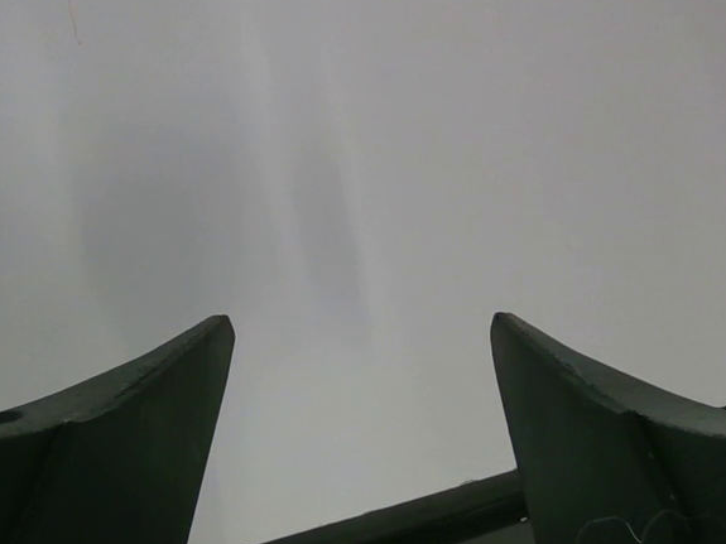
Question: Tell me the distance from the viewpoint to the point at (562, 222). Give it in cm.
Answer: It's about 33.4 cm away.

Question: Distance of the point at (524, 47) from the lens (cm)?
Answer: It's roughly 31.8 cm from the lens.

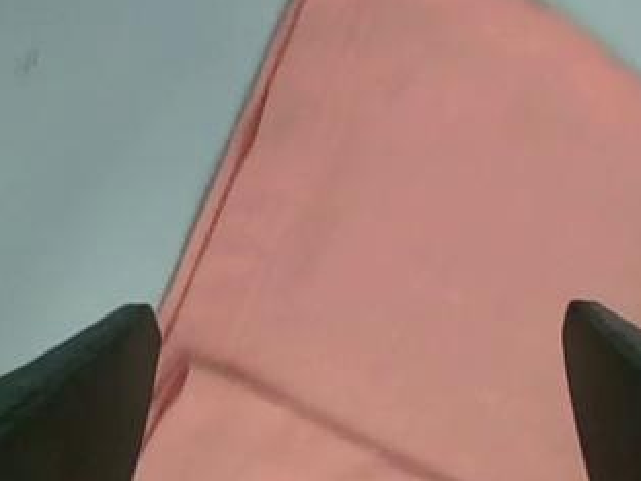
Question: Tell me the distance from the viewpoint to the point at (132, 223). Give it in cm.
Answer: It's about 26.0 cm away.

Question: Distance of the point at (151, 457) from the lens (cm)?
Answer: It's roughly 27.8 cm from the lens.

